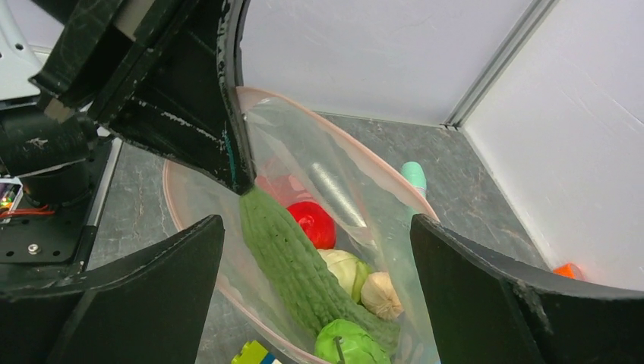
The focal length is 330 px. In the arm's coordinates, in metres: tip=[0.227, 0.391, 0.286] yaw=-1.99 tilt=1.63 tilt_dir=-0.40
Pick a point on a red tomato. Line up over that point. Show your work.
Red tomato: pixel (316, 223)
Spot straight below the gripper: below the image
Error right in the image ≈ 0.055 m
Error up in the image ≈ 0.139 m
Image right, in the arm's axes = (cos(yaw), sin(yaw)) = (cos(-1.99), sin(-1.99)) = (-0.407, -0.913)
Image up, in the arm's axes = (-sin(yaw), cos(yaw)) = (0.913, -0.407)
Move = error right * image right + error up * image up = 0.055 * (-0.407, -0.913) + 0.139 * (0.913, -0.407) = (0.105, -0.107) m
New position = tip + move = (0.227, 0.391) + (0.105, -0.107) = (0.332, 0.284) m
Distance to move = sqrt(0.105^2 + (-0.107)^2) = 0.150 m
Lined up already (within 0.02 m)? 0.150 >= 0.02, so no
